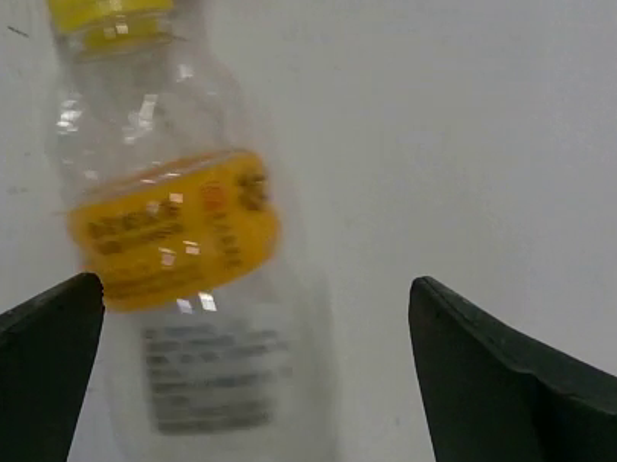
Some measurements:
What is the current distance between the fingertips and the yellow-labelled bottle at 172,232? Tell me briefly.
Roughly 1.0 inches.
